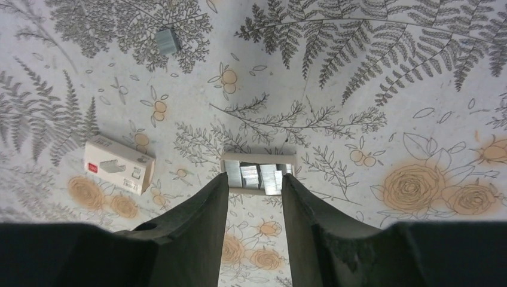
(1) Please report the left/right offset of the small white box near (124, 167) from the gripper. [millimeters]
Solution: Left: 107 mm
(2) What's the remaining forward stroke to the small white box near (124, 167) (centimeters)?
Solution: 3.9 cm
